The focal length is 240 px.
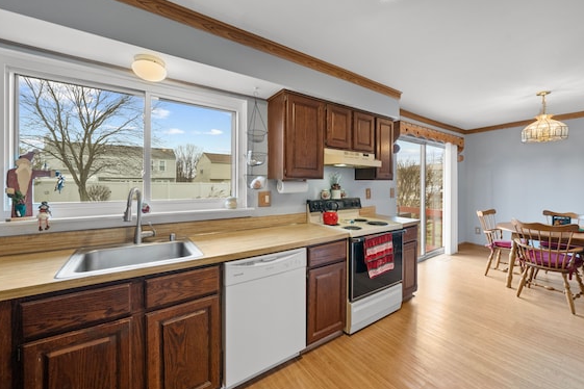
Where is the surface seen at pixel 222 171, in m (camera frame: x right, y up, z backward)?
(-0.61, 0.22, -2.21)

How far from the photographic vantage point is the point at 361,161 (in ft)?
7.80

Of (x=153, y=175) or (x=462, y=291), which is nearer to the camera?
(x=153, y=175)

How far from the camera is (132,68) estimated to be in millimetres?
1554

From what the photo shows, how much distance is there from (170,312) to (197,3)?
5.90 feet

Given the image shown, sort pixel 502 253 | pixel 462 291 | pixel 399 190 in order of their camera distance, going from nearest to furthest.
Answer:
pixel 462 291 < pixel 399 190 < pixel 502 253

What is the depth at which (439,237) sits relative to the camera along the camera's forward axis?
14.6 feet

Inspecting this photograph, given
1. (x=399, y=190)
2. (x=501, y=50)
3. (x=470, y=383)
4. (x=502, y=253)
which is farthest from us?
(x=502, y=253)

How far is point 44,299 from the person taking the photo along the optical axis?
109cm

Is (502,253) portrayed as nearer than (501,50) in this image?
No

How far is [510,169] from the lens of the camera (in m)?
4.27

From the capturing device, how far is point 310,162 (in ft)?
7.15

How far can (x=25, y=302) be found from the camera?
1059mm

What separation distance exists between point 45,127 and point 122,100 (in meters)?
0.46

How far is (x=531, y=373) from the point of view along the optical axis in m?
1.64

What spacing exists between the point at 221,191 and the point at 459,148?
178 inches

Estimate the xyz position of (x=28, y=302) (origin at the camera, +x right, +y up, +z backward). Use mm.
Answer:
(-1061, -432, -1064)

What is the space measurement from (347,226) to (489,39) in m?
1.86

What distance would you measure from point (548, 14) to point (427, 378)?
250 centimetres

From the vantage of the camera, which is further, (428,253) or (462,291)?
(428,253)

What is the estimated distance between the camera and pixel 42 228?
148 cm

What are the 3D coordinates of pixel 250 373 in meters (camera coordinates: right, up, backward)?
(-0.26, -1.13, -1.61)

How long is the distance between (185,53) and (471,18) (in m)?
1.88
